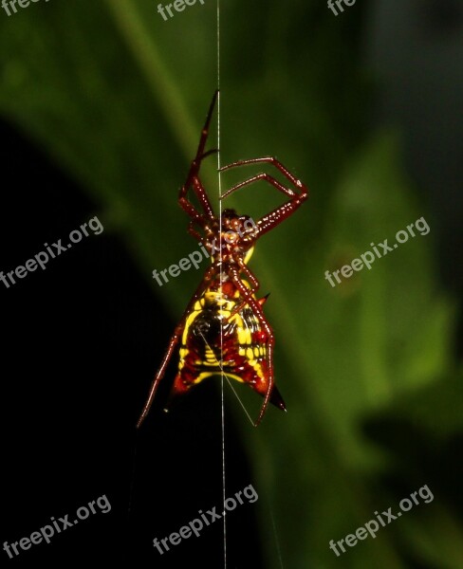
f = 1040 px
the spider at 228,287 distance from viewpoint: 50 millimeters
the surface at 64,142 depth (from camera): 56 millimeters
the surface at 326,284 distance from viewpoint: 59 millimeters
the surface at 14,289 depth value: 61 millimeters
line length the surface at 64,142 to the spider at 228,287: 13 millimeters
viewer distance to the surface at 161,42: 55 millimeters
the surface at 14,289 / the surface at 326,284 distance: 18 millimeters
